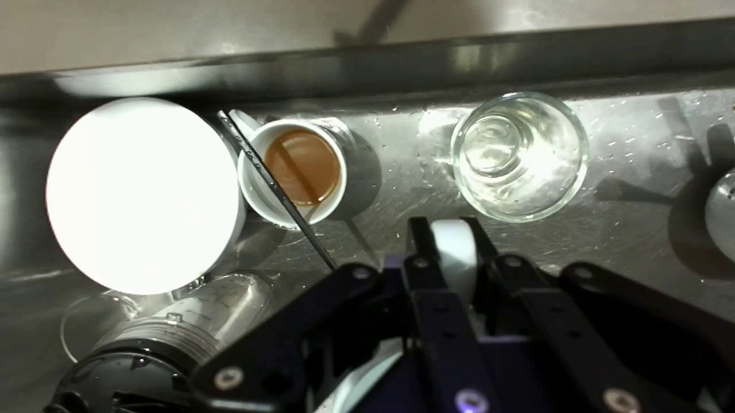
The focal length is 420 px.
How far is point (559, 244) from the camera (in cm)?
41.3
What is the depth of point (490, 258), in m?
0.134
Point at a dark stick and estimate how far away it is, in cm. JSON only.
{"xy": [270, 179], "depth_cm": 33.5}
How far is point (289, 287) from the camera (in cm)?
43.8
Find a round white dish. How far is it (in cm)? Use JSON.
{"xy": [143, 195], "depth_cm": 34.6}
